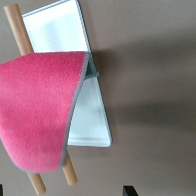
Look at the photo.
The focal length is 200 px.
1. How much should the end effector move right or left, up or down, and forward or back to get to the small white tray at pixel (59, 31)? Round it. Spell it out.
left by two centimetres, then up by seventeen centimetres, then forward by sixteen centimetres
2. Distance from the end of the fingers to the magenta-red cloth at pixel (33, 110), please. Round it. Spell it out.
eleven centimetres
